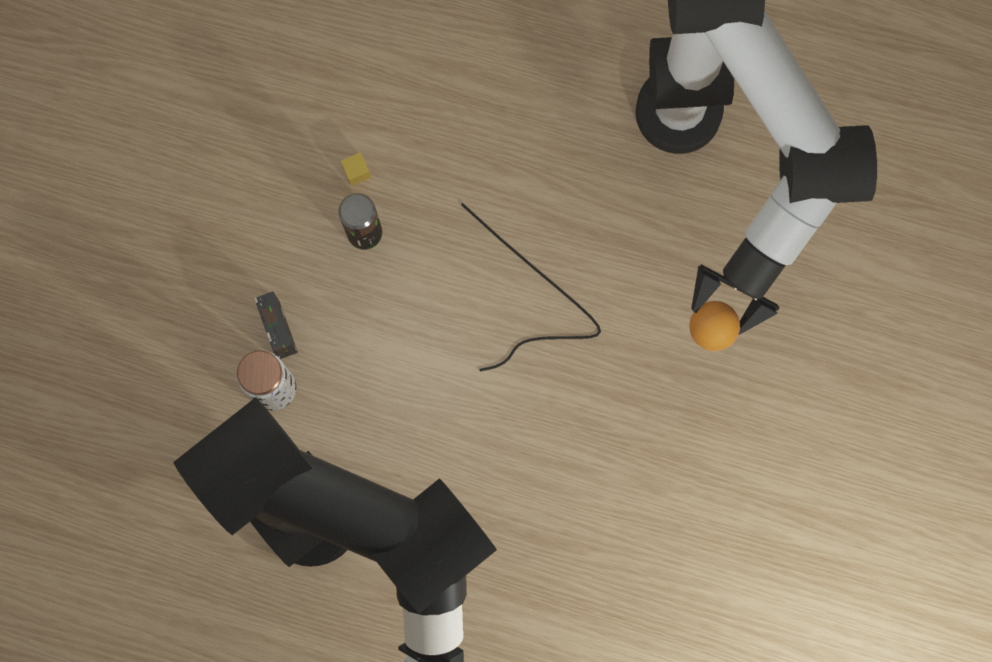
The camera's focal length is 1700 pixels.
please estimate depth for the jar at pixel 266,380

~7.7 feet

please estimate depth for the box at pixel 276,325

~8.0 feet

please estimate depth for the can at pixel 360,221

~7.9 feet

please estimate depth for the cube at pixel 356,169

~8.3 feet

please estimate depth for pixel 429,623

~6.6 feet

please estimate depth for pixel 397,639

~8.0 feet

